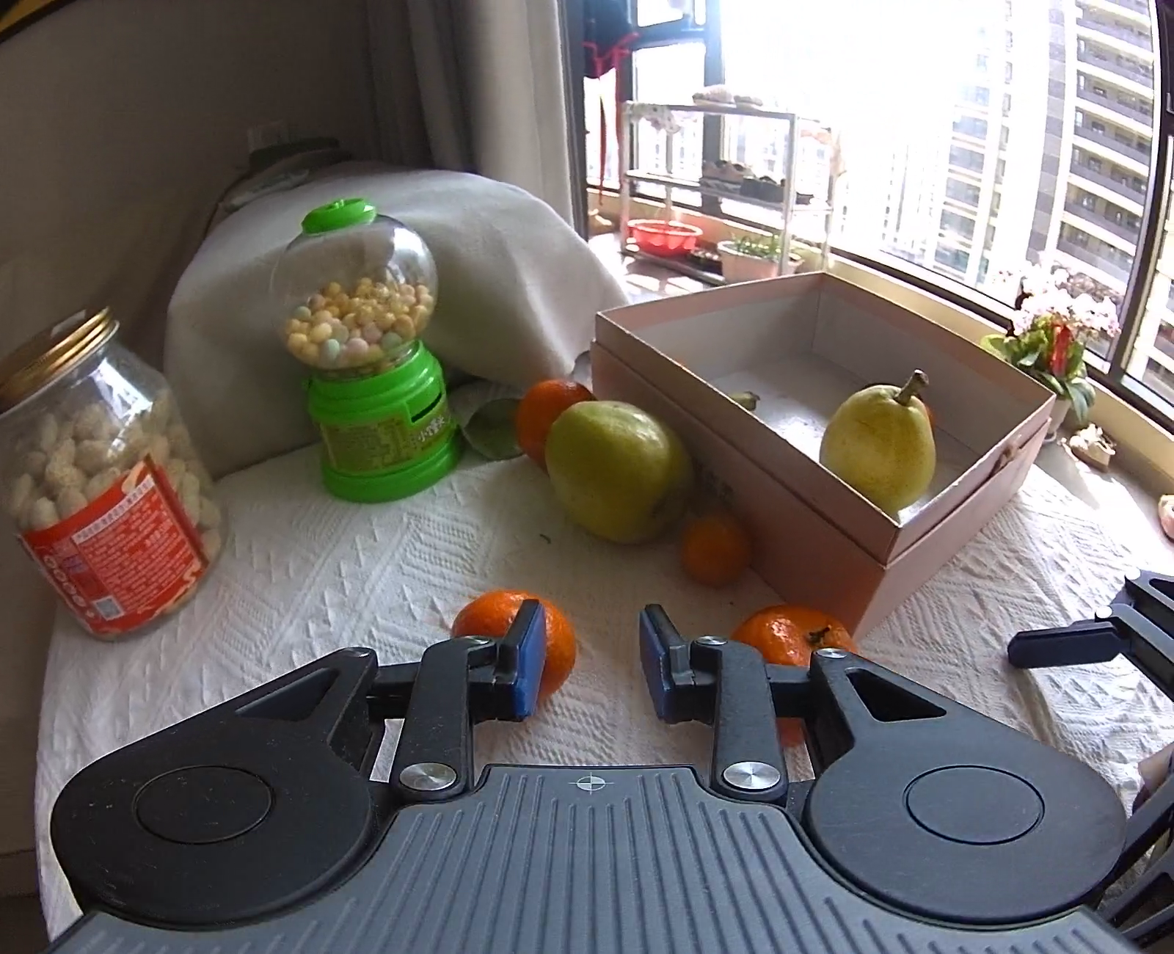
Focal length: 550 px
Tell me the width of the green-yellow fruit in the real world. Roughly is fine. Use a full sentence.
The span of the green-yellow fruit from edge to edge is 64 mm.
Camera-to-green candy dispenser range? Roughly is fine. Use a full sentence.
The range from the camera to the green candy dispenser is 249 mm.
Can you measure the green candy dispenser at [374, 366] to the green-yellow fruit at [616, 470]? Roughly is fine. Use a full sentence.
The real-world distance between the green candy dispenser and the green-yellow fruit is approximately 129 mm.
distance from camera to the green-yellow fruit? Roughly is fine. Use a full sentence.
Seen from the camera, the green-yellow fruit lies at a depth of 219 mm.
